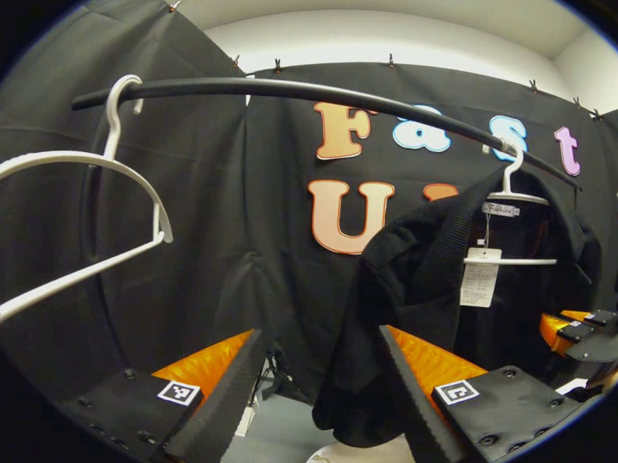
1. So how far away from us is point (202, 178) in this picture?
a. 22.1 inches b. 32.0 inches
b
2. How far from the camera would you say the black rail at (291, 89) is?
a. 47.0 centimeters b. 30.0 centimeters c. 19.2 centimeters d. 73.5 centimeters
c
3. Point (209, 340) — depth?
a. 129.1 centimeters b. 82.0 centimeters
b
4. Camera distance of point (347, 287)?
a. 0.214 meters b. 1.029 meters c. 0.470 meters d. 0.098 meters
b
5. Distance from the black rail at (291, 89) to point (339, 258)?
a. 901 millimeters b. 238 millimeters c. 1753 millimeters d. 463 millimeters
a
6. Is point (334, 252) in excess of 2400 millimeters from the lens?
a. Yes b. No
b
